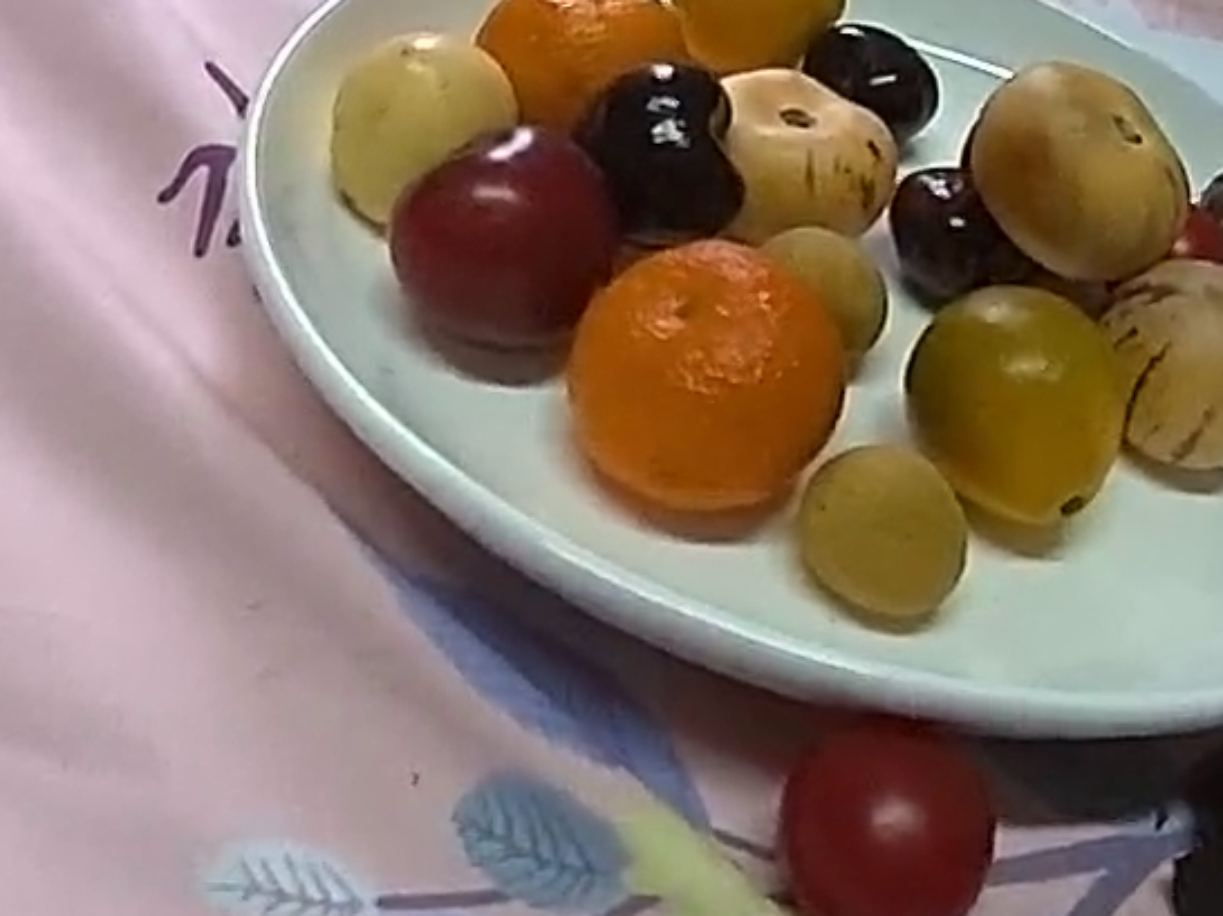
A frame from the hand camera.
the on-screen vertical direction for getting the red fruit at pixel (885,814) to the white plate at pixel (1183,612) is up
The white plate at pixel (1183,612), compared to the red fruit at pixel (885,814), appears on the right side in the image.
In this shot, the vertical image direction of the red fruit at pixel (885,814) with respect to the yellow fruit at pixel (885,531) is down.
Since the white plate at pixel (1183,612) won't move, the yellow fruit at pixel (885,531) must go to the right in the image to meet it.
